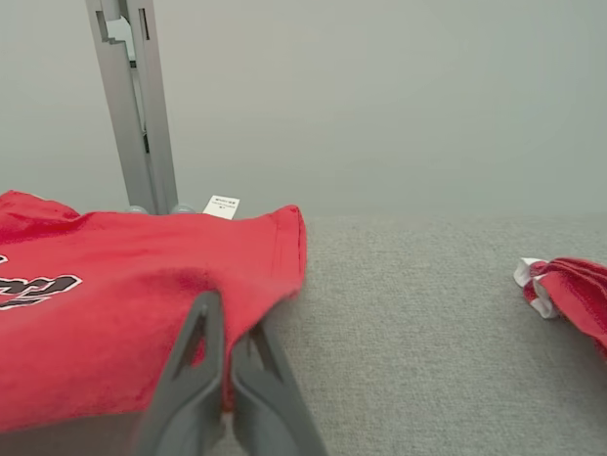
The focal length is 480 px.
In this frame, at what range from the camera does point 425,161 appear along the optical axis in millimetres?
703

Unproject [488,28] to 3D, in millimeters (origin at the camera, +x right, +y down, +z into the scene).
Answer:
(211, -230, 627)

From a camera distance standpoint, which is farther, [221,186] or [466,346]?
[221,186]

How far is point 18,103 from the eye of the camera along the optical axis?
1.998 ft

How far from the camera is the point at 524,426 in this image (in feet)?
0.752

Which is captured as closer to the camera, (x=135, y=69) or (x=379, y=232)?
(x=379, y=232)

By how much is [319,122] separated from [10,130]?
42.6 cm

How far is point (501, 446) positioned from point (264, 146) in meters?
0.516

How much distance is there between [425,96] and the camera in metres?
0.659

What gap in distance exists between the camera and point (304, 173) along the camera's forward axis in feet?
2.285

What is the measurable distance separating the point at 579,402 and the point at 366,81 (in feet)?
1.576

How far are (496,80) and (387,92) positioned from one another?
0.424ft

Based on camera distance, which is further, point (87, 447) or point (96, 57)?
point (96, 57)

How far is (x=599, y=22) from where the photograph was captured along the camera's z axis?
0.636 metres

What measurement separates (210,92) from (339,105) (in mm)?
166

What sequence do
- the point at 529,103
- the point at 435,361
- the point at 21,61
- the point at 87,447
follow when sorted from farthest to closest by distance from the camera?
the point at 529,103 > the point at 21,61 > the point at 435,361 > the point at 87,447

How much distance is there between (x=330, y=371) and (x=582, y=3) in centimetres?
57.8

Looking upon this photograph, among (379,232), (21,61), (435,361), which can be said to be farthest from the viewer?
(21,61)

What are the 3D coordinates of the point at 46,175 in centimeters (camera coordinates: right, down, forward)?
(-37.2, -7.9, 66.2)

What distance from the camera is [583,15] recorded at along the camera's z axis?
629mm

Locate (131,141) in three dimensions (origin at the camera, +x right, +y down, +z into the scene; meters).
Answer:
(-0.235, -0.121, 0.652)

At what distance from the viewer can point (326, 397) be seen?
0.233 meters

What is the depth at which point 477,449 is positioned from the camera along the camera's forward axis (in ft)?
0.711
